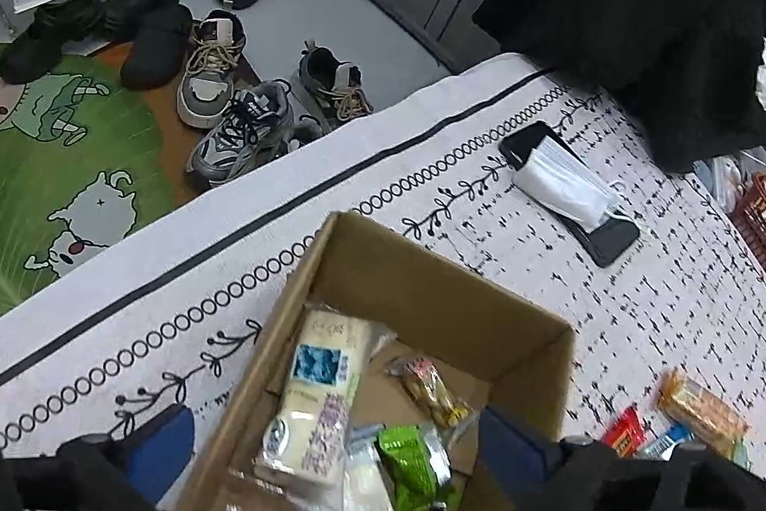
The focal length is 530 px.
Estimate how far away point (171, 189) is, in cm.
86.4
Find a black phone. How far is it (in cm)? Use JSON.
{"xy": [609, 240], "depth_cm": 43.4}
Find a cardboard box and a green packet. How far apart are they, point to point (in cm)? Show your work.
Cardboard box: at (503, 352), depth ≈ 31.1 cm
Green packet: at (413, 454), depth ≈ 28.9 cm
Gap across the image ≈ 8.1 cm
Depth gap = 31.1 - 28.9 = 2.2 cm
Straight-line distance = √(gap across the image² + depth gap²) = √(8.1² + 2.2²) = 8.4 cm
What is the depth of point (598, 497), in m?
0.078
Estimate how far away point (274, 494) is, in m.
0.274
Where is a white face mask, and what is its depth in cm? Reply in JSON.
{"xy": [554, 177], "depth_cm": 41.4}
